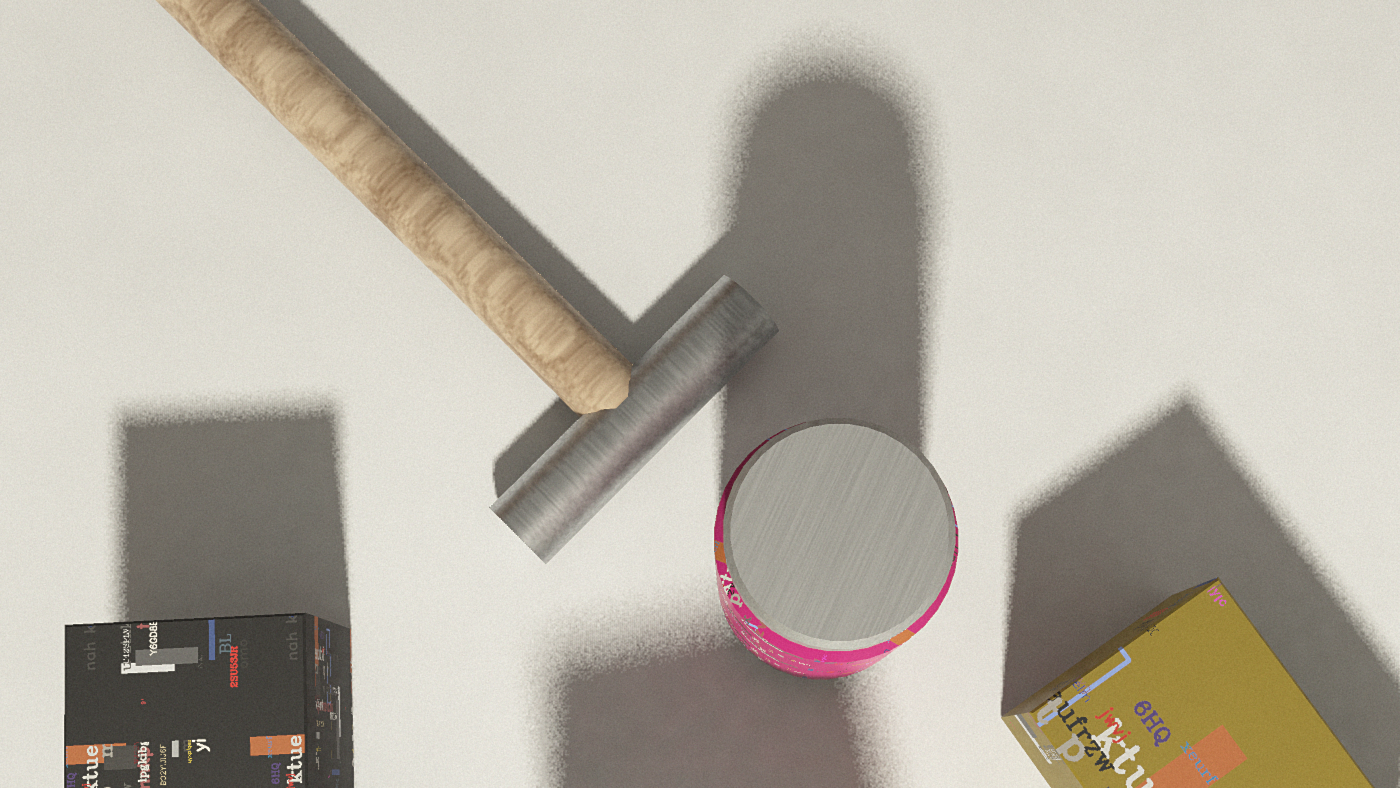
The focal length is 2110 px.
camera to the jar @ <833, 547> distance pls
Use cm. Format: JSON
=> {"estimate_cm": 56.6}
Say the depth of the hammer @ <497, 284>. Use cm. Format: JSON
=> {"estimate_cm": 69.9}
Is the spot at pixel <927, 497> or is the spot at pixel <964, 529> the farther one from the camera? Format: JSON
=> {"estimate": "spot at pixel <964, 529>"}
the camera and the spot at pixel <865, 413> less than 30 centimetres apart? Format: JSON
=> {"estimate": false}
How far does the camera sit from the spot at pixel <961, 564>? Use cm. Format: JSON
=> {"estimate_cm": 70.6}
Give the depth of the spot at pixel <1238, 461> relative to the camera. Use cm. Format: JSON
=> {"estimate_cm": 71.0}
